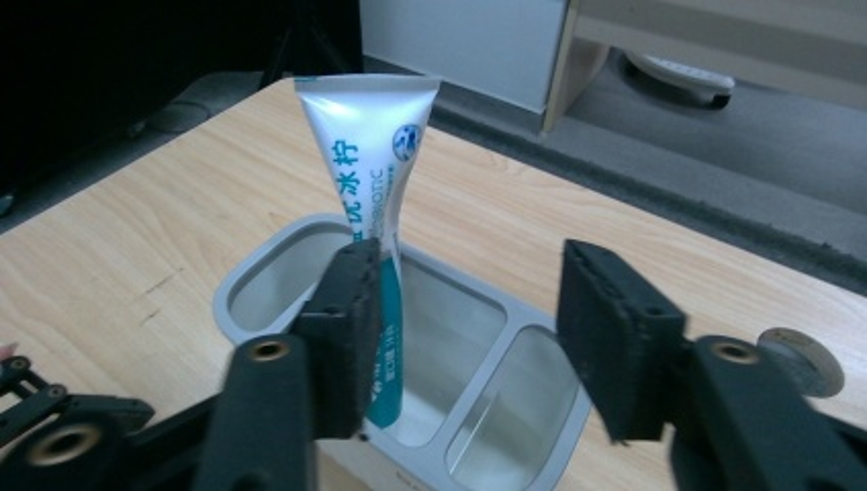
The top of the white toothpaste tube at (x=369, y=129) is 7.6 inches above the work surface.
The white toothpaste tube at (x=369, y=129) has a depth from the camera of 5.6 inches.
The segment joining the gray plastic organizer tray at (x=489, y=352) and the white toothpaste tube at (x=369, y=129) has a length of 3.6 inches.
